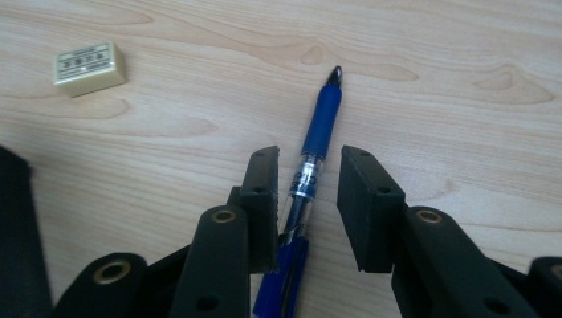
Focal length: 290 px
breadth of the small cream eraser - 0.024 m
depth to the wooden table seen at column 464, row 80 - 0.153 m
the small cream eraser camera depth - 0.152 m
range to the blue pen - 0.136 m
